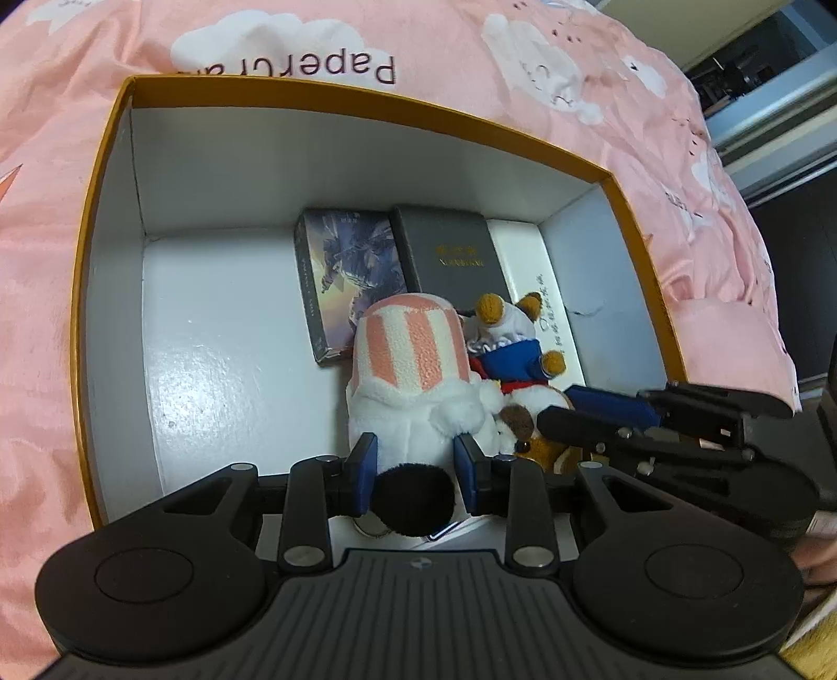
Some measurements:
From this photo, how wide is the striped hat at x=408, y=338?
A. 0.088 metres
B. 0.048 metres
B.
The striped hat at x=408, y=338 vs the box at x=347, y=256, which is nearer the lens?
A. the box
B. the striped hat
B.
